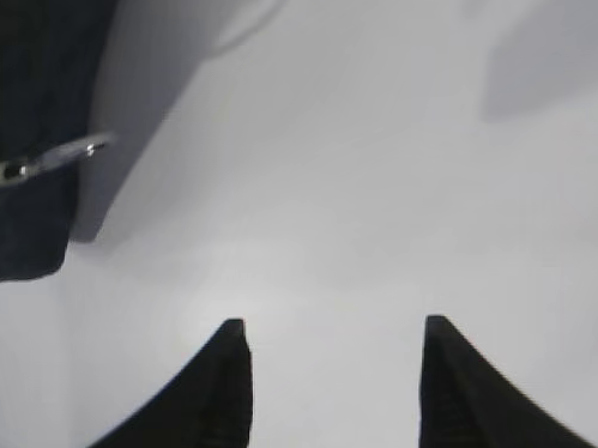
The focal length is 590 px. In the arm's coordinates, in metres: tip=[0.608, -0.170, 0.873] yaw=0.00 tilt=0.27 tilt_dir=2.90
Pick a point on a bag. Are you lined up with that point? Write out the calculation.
Bag: at (17, 101)
Where the gripper would land: (392, 223)
Gap right in the picture ≈ -0.106 m
Gap up in the picture ≈ 0.042 m
Picture right, in the arm's axes = (cos(yaw), sin(yaw)) = (cos(0.00), sin(0.00)) = (1.000, 0.000)
Picture up, in the arm's axes = (-sin(yaw), cos(yaw)) = (0.000, 1.000)
Move = gap right · picture right + gap up · picture up = -0.106 · (1.000, 0.000) + 0.042 · (0.000, 1.000) = (-0.106, 0.042) m
New position = tip + move = (0.608, -0.170) + (-0.106, 0.042) = (0.502, -0.128) m
Length of the move = √((-0.106)² + 0.042²) = 0.114 m
Lined up (within 0.02 m)? 0.114 ≥ 0.02, so no
